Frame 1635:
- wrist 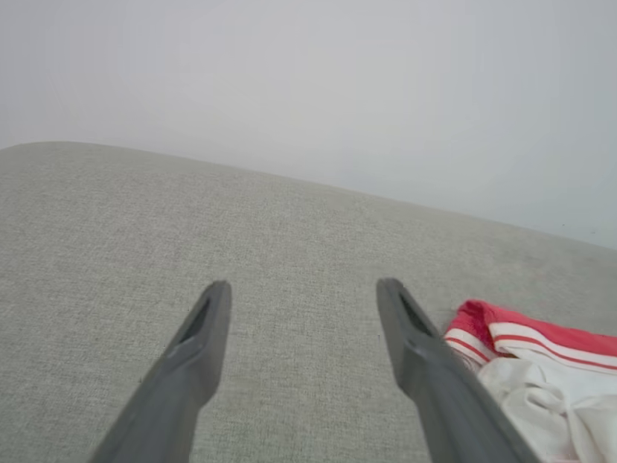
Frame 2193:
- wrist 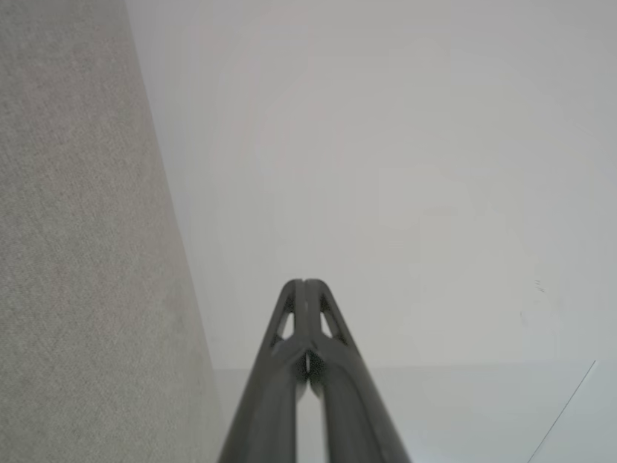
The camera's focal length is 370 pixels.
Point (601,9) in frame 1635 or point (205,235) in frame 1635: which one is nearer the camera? point (205,235) in frame 1635
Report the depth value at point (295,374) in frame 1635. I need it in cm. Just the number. 20.1
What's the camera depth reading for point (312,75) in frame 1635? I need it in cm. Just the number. 51.9
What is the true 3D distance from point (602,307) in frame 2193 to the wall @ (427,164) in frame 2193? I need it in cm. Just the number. 45.5
